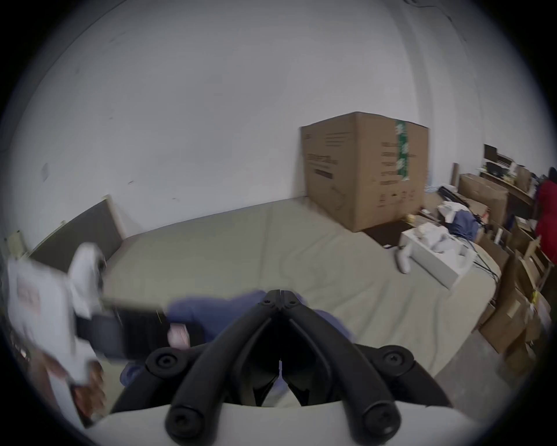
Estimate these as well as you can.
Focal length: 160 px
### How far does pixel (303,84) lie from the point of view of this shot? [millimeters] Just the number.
860

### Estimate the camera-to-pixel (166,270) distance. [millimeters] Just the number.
562

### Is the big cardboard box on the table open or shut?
Shut

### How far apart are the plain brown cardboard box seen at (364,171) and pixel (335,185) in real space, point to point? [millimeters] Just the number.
202

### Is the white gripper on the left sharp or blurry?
Blurry

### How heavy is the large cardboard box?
I can't tell its weight from a photo.

